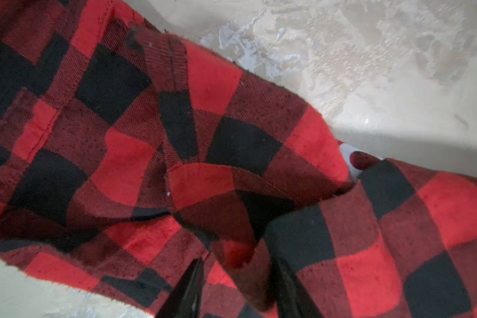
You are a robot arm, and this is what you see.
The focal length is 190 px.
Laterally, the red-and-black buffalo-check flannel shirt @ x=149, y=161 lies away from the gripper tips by 6cm left.
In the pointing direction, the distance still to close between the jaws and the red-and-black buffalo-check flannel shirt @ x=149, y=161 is 5cm.
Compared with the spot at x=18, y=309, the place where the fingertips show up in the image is higher.
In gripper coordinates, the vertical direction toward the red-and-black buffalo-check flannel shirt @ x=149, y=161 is up.
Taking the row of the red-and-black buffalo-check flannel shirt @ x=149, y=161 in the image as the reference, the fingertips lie below it.
